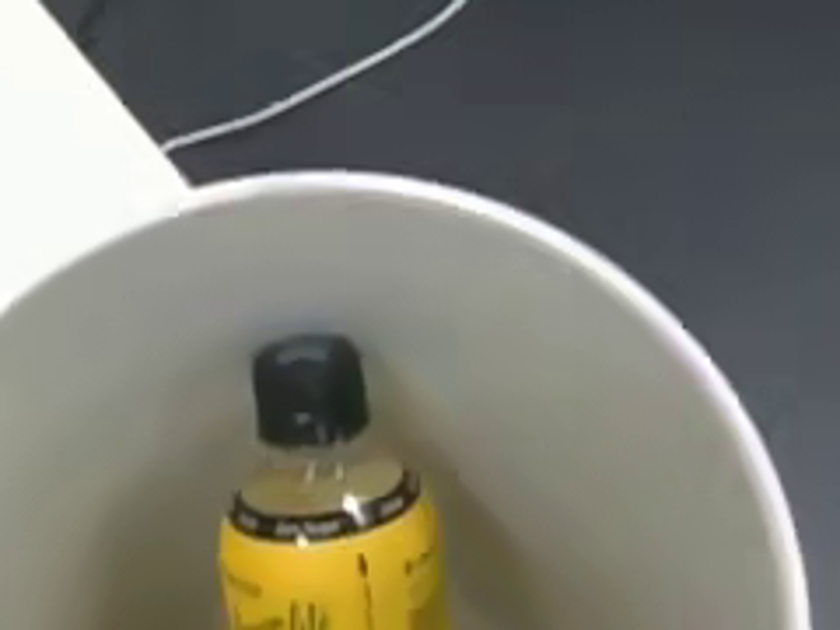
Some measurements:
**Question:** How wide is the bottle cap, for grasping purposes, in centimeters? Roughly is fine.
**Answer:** 3 cm.

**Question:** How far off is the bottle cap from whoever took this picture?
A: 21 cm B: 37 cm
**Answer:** B

